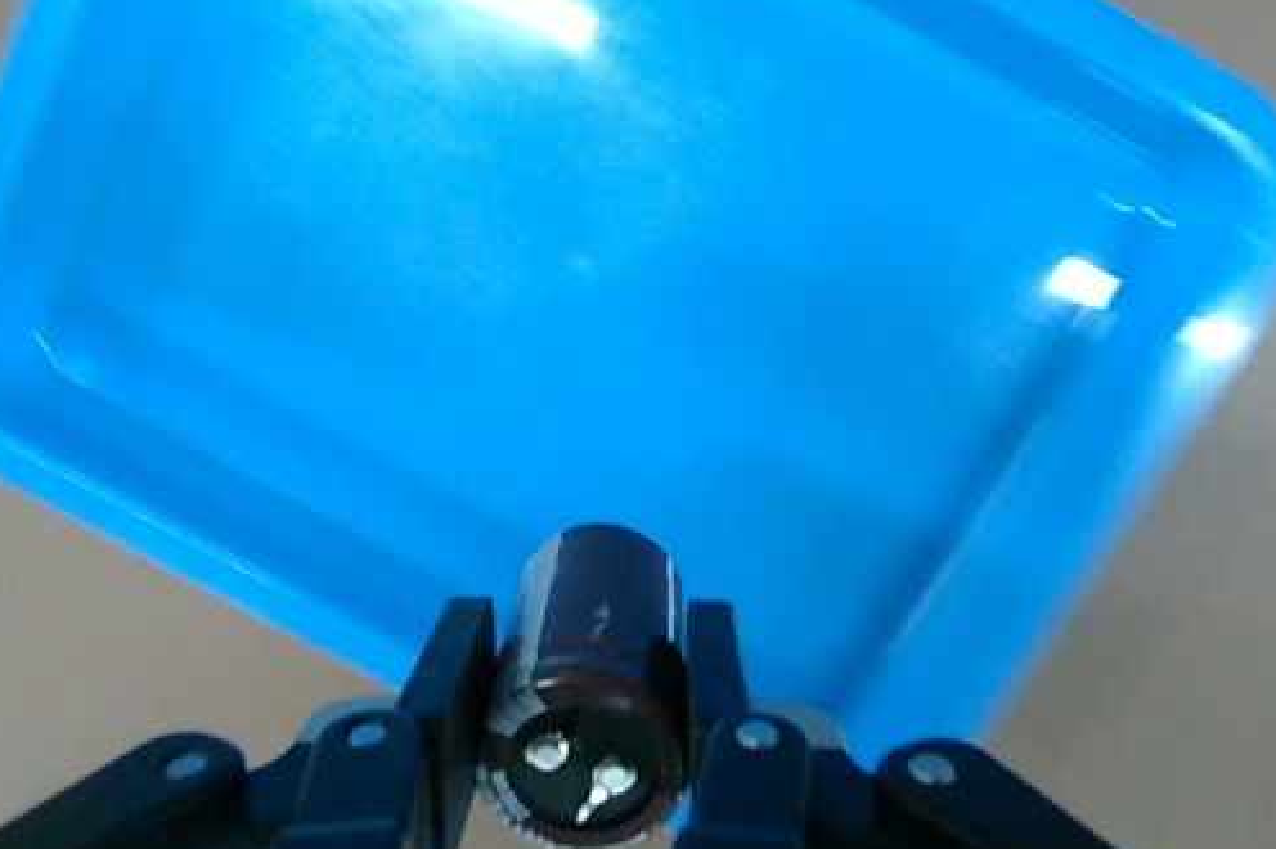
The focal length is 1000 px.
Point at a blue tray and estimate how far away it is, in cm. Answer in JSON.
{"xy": [500, 150], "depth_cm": 29.6}
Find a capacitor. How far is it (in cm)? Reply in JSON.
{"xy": [585, 719], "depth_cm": 13.4}
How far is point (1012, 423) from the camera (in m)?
0.302
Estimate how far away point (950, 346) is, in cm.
29.9
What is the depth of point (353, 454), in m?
0.316
